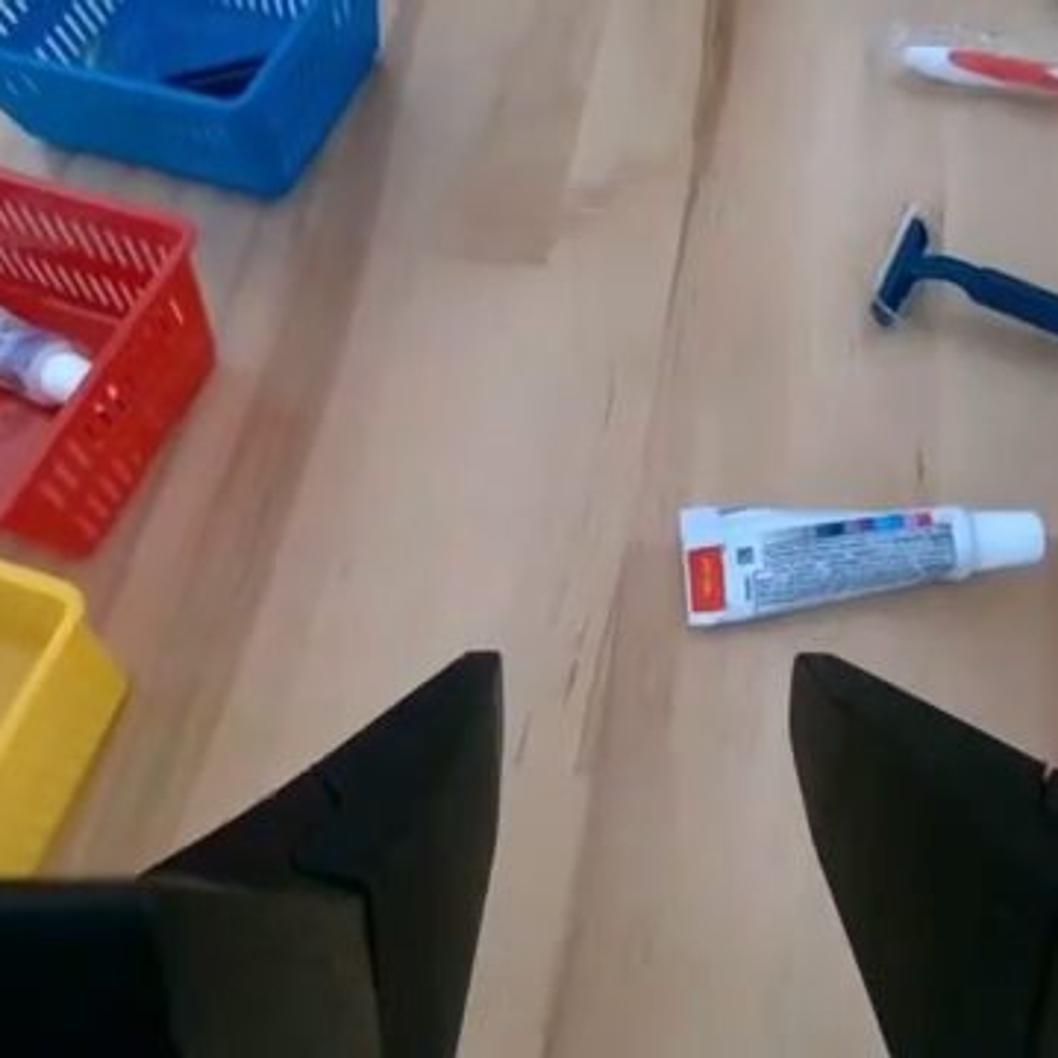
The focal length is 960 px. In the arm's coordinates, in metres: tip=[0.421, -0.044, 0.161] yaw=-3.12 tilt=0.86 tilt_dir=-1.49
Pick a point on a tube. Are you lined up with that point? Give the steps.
Tube: at (853, 553)
Spot straight below the gripper: (653, 912)
Gap right in the image ≈ 0.060 m
Gap up in the image ≈ 0.091 m
Image right, in the arm's axes = (cos(yaw), sin(yaw)) = (cos(-3.12), sin(-3.12)) = (-1.000, -0.022)
Image up, in the arm's axes = (-sin(yaw), cos(yaw)) = (0.022, -1.000)
Move = gap right * image right + gap up * image up = 0.060 * (-1.000, -0.022) + 0.091 * (0.022, -1.000) = (-0.058, -0.092) m
Goal = tip + move = (0.421, -0.044) + (-0.058, -0.092) = (0.363, -0.136) m
Distance to move = sqrt((-0.058)^2 + (-0.092)^2) = 0.109 m
Lined up (within 0.02 m)? 0.109 >= 0.02, so no
